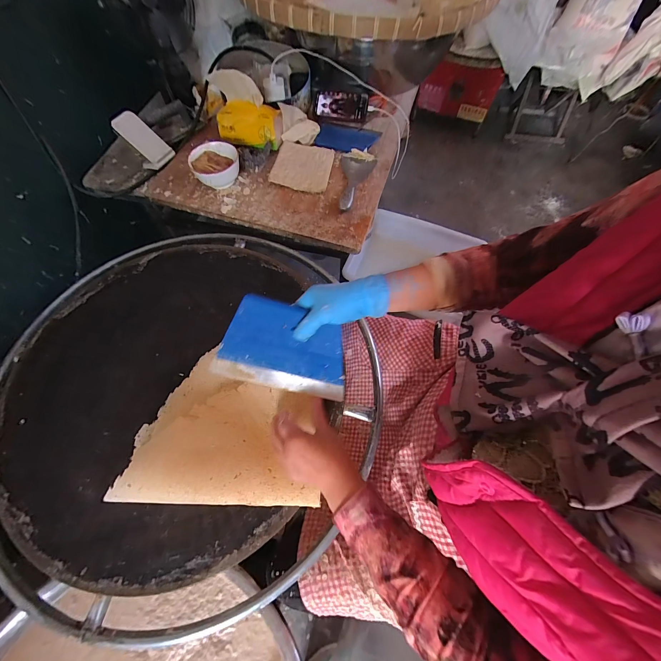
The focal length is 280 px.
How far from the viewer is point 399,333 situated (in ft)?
2.121

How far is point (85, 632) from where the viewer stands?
38.5 cm

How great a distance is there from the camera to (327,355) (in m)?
0.406

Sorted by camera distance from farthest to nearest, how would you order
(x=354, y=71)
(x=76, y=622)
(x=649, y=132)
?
(x=649, y=132) → (x=354, y=71) → (x=76, y=622)

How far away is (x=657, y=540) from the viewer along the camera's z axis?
13.1cm

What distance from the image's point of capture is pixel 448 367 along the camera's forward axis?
51.1cm

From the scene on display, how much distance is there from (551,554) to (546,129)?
2.248 m

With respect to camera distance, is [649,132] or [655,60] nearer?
[655,60]

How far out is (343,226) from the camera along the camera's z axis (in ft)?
2.176

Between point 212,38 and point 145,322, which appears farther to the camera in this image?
point 212,38

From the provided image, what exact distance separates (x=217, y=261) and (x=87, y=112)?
2.404ft

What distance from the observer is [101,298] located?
559mm

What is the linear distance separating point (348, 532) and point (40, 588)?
0.491 metres

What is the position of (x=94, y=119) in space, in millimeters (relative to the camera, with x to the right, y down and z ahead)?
(-721, -644, 851)

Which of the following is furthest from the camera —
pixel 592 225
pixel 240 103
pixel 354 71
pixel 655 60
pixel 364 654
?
pixel 655 60

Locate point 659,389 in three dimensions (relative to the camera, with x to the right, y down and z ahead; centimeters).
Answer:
(16.1, 2.9, 13.7)

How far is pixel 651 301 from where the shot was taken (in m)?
0.165

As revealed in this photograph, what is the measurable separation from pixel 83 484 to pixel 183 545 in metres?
0.184

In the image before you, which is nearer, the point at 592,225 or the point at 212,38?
the point at 592,225

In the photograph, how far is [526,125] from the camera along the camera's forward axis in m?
1.583

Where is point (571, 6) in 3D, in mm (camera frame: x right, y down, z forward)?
(930, -1249, 1075)

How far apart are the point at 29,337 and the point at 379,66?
3.543 ft

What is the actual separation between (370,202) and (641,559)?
706 mm
